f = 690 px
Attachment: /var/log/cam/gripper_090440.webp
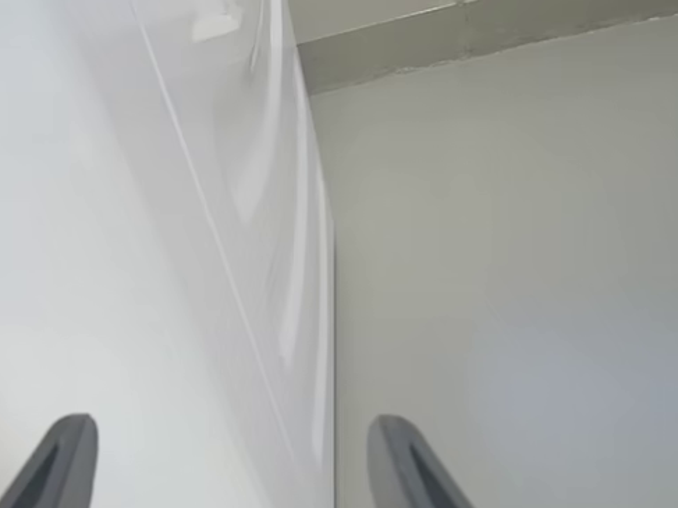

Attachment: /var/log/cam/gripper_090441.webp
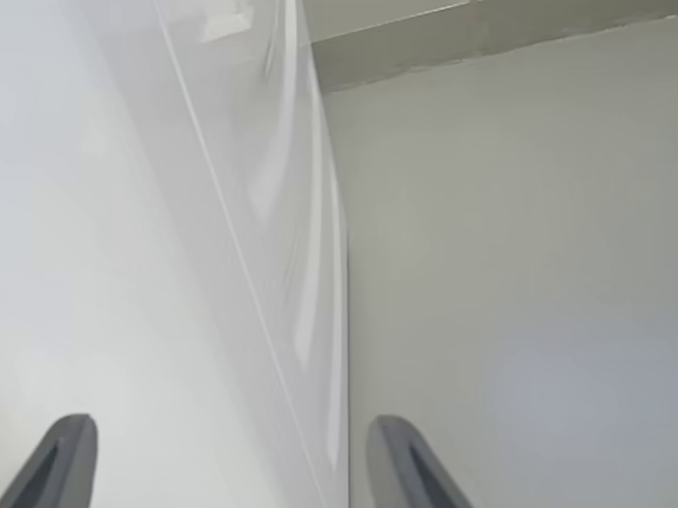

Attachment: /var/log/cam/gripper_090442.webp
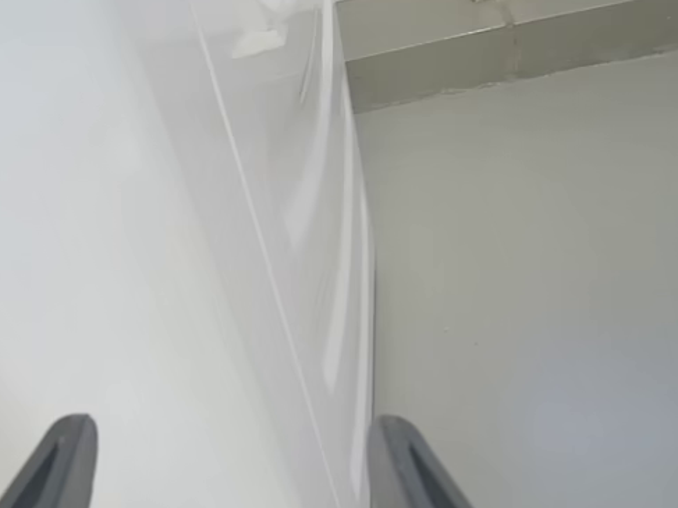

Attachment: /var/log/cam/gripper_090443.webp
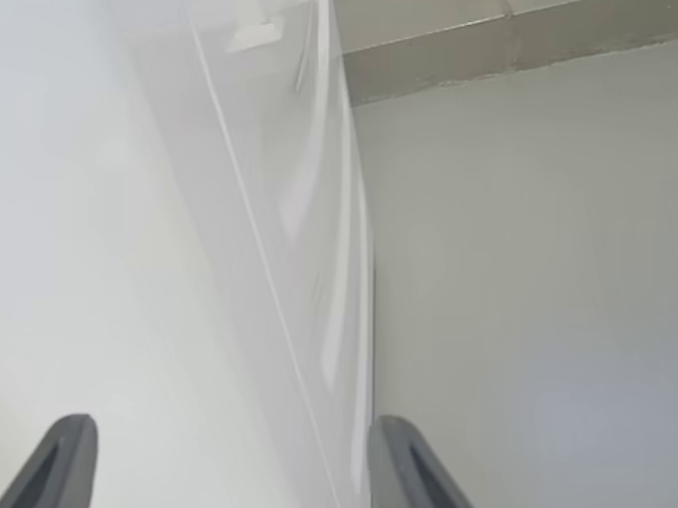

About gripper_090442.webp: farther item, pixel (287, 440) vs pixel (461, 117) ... pixel (461, 117)
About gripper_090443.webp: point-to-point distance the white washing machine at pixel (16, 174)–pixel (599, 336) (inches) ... 18.5
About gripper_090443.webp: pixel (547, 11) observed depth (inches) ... 31.3
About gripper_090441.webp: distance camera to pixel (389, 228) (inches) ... 26.0
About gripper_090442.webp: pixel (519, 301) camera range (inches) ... 23.1
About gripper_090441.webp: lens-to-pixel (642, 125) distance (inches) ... 27.6
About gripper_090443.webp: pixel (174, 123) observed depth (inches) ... 6.2
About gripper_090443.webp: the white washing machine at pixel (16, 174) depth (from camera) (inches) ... 5.9
